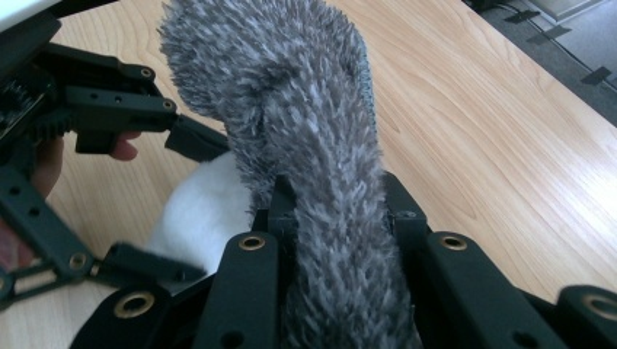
the point at <347, 156> z-depth - 77 mm
depth to the point at <496, 181> - 272 mm
the point at <419, 246> depth - 73 mm
the point at <416, 175> vs the point at <393, 242> nearer camera - the point at <393, 242>
depth to the point at <537, 274> - 238 mm
camera depth of the point at <137, 166> - 266 mm
